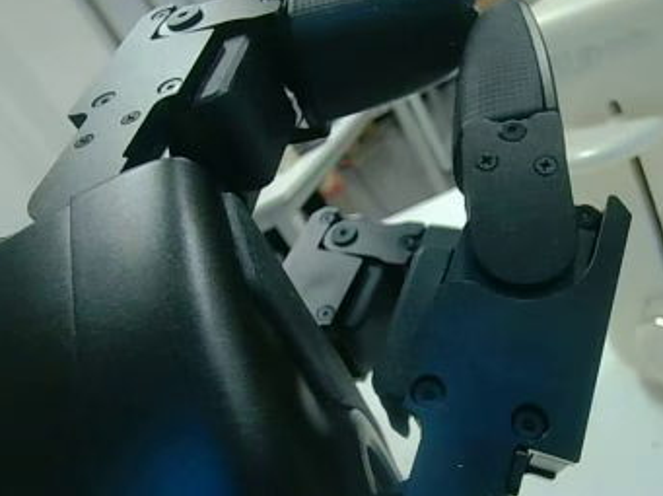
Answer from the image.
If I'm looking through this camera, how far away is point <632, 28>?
about 14.4 centimeters
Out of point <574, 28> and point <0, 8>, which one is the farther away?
point <0, 8>
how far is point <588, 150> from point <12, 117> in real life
about 187.0 centimeters
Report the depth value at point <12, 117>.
about 174.8 centimeters
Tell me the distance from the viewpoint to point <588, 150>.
about 16.0 centimeters
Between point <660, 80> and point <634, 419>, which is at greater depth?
point <634, 419>
